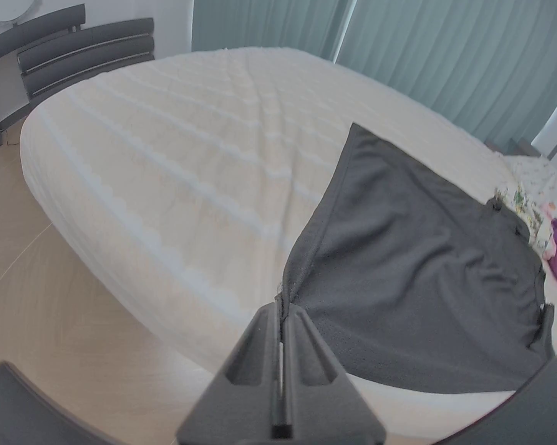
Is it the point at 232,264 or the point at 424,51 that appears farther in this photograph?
the point at 424,51

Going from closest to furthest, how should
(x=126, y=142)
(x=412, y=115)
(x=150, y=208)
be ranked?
(x=150, y=208)
(x=126, y=142)
(x=412, y=115)

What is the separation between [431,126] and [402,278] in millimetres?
824

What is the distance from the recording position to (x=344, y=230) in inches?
7.60

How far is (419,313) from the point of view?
15.6 cm

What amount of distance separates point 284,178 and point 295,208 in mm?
46

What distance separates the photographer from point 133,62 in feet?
3.91

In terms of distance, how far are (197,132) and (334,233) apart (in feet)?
0.78

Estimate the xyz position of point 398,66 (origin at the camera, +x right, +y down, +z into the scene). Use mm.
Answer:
(882, -1122, 1061)

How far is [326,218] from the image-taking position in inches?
7.98

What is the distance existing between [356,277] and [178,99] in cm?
41.5

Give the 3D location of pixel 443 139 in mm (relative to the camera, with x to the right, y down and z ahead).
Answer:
(616, -296, 569)

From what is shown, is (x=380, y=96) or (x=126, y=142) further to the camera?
(x=380, y=96)

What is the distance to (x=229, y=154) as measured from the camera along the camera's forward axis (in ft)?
0.81

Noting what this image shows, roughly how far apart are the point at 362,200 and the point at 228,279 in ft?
0.57

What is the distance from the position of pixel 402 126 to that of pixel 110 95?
75.6cm

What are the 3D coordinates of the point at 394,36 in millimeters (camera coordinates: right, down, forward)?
(822, -1290, 919)

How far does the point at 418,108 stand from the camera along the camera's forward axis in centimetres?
78.4

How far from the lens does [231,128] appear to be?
0.932 feet

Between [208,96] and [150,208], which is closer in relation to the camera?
[150,208]

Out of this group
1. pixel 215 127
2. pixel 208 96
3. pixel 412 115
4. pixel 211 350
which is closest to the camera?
pixel 211 350

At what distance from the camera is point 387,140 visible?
35.4 cm

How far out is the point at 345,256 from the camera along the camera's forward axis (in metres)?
0.18
